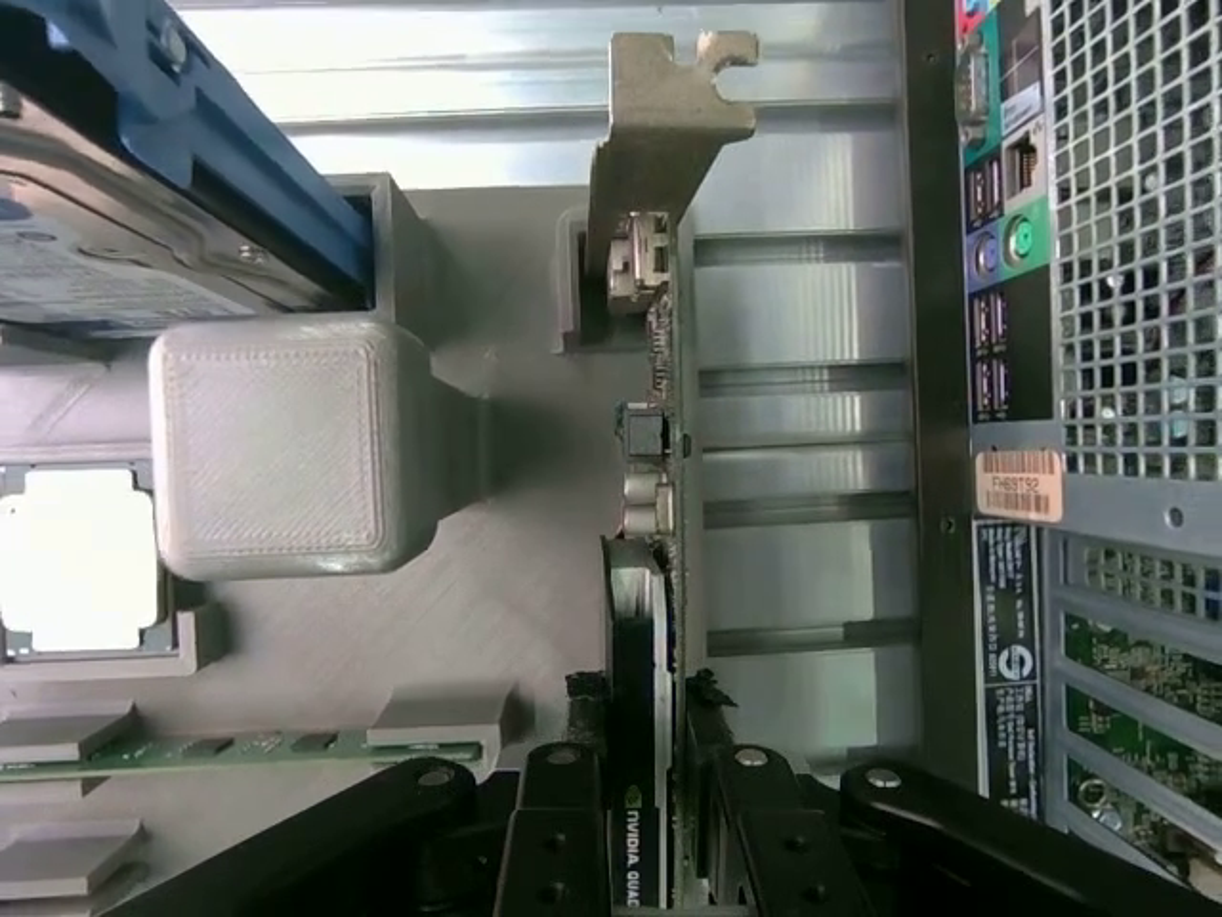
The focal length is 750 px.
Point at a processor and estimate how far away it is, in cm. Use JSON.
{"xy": [77, 574], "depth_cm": 20.0}
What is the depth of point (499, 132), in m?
0.226
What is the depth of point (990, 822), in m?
0.088
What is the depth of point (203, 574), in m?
0.083
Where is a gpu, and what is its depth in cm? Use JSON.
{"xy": [640, 633], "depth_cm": 13.9}
